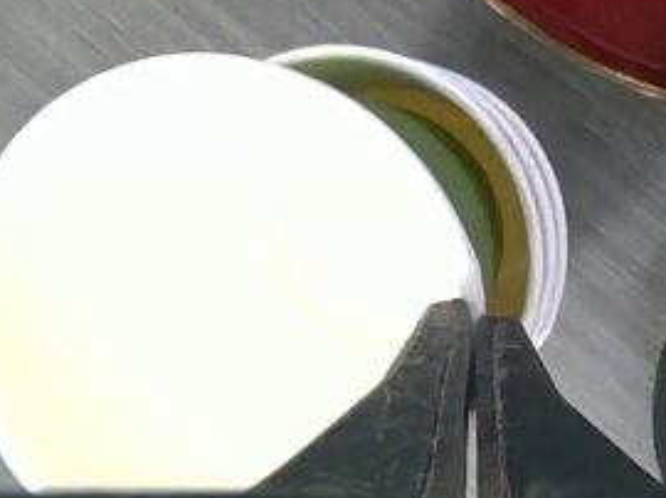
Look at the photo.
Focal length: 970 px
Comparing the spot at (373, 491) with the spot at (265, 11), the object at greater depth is the spot at (265, 11).
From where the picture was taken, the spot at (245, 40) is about 14.3 inches away.
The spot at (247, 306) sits 7.6 inches from the camera.
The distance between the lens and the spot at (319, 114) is 6.2 inches.
